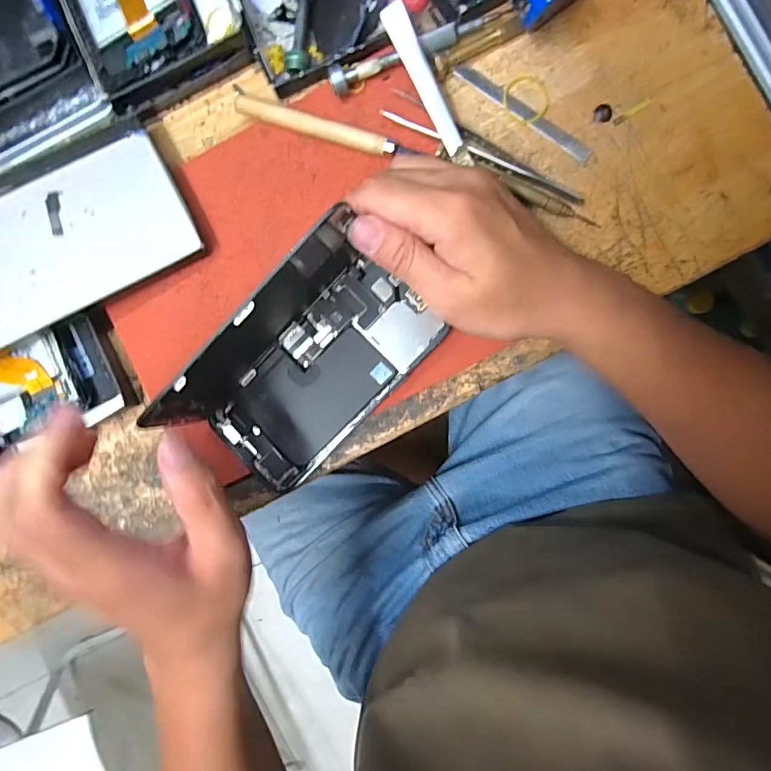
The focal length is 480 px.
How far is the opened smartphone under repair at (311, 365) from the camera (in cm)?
27.8
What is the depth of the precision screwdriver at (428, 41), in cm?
29.3
